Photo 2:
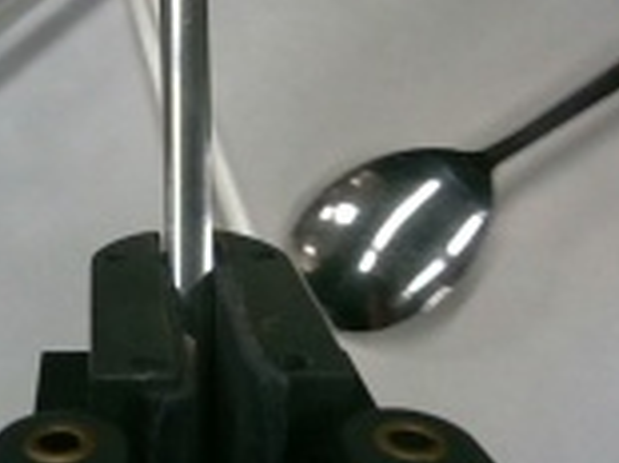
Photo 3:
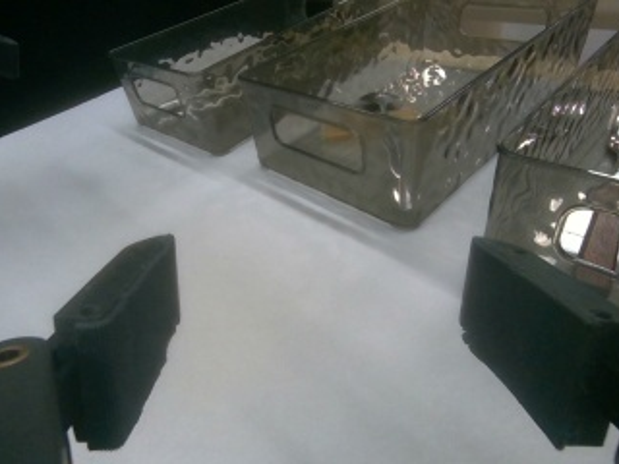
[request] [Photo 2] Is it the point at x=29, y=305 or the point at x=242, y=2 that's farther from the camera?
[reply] point at x=242, y=2
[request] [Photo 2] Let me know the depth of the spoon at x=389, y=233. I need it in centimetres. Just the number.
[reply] 20.8
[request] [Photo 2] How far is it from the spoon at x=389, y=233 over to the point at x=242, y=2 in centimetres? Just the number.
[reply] 8.5
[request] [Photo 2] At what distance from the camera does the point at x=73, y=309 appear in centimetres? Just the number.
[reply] 19.5
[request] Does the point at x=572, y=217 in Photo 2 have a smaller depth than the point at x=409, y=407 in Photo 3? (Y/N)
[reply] N
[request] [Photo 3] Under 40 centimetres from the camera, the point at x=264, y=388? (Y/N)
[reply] Y
